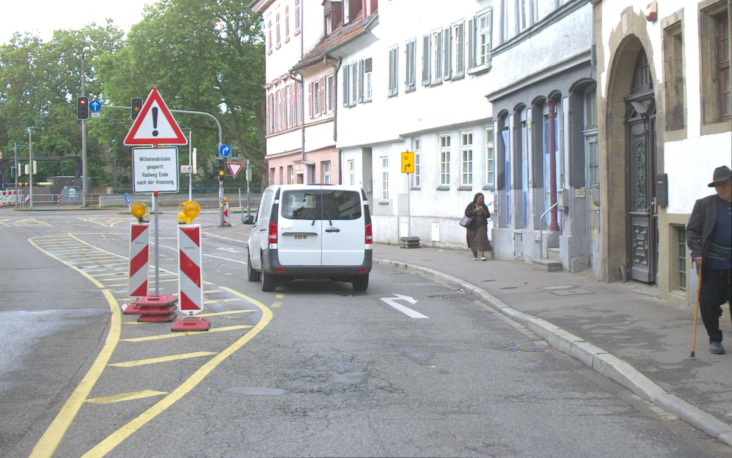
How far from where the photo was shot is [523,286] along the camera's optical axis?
22306 mm

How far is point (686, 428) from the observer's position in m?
9.27

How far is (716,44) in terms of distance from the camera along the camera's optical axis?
608 inches

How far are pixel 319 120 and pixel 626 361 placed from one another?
4401cm

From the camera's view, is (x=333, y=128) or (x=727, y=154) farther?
(x=333, y=128)

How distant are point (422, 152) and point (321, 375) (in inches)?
1202

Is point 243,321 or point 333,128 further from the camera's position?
point 333,128

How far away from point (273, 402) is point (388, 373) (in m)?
2.10

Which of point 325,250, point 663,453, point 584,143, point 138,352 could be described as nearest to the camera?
point 663,453

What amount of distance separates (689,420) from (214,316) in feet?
31.5

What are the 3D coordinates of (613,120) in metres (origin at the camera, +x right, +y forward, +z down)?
(4.03, 21.04, -1.67)

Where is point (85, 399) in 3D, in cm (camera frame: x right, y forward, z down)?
(-221, 1037, 138)

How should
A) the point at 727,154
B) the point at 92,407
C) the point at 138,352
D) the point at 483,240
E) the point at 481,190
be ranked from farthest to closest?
the point at 481,190 > the point at 483,240 > the point at 727,154 > the point at 138,352 > the point at 92,407

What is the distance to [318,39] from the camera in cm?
5589

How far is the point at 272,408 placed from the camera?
1006 centimetres

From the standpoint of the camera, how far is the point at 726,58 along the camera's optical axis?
1539 cm

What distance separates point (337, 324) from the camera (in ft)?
55.9

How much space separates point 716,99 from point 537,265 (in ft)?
40.3

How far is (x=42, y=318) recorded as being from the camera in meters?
17.9

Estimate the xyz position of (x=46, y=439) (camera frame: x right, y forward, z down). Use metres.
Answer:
(-2.11, 8.67, 1.42)

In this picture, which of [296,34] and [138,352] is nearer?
[138,352]

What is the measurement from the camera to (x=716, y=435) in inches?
346

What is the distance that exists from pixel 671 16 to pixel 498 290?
20.7 feet
